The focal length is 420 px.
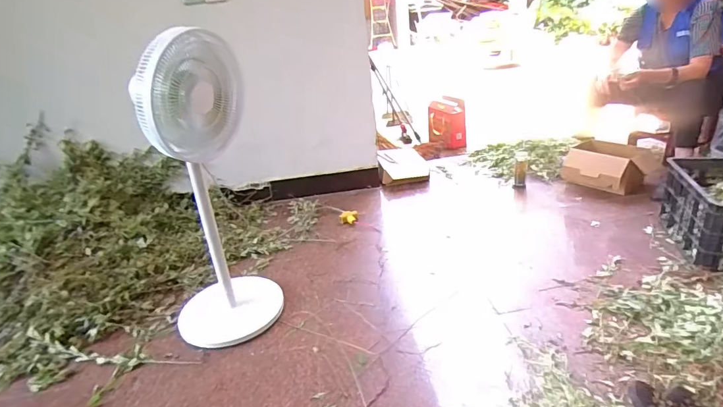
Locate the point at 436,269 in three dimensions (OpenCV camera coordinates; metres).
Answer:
(0.278, 0.246, 1.560)

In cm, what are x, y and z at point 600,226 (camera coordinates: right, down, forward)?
(97.3, 9.5, 169.8)

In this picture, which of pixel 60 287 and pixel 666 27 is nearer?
pixel 60 287

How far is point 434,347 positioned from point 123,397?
84.6 centimetres

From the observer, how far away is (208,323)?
52.20 inches

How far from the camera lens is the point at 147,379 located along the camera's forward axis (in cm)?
115.8

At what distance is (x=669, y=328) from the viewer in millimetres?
1163

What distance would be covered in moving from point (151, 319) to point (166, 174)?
2.849ft

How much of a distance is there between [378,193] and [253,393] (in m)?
1.266

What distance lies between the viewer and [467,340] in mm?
1237

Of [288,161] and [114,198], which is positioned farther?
[288,161]

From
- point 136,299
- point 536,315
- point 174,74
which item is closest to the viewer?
point 174,74

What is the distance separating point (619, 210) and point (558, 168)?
42.5 cm

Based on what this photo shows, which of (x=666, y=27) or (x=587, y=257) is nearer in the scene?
(x=587, y=257)

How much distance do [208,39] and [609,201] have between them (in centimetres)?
175.0

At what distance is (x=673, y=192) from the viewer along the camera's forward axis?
155.4 cm

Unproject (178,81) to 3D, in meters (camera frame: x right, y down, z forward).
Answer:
(-0.445, -0.296, 1.031)

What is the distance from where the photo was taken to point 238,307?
1362 mm

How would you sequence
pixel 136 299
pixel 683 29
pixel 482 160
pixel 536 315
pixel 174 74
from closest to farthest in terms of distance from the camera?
pixel 174 74, pixel 536 315, pixel 136 299, pixel 683 29, pixel 482 160

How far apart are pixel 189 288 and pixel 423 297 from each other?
84.9 centimetres

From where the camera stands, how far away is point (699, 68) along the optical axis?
1717 mm

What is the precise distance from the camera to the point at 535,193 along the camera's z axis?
2083 millimetres

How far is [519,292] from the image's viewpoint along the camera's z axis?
1.383 m
